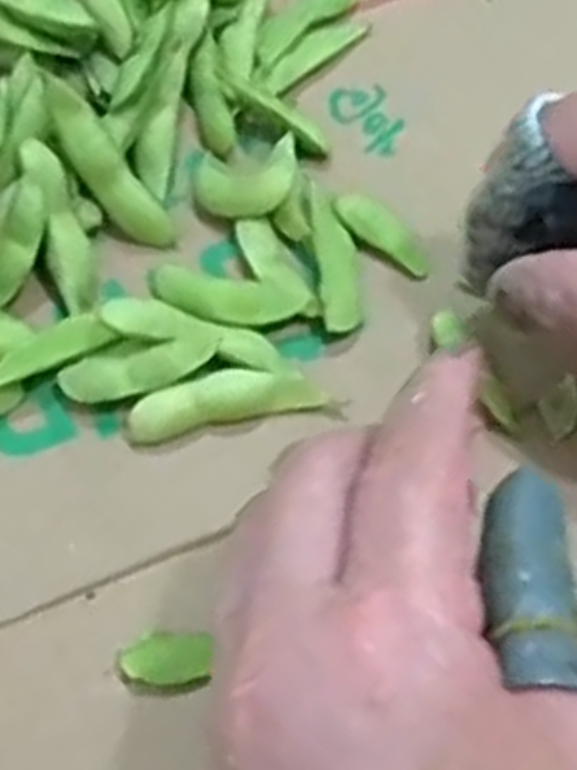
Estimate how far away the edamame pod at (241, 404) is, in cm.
31.0
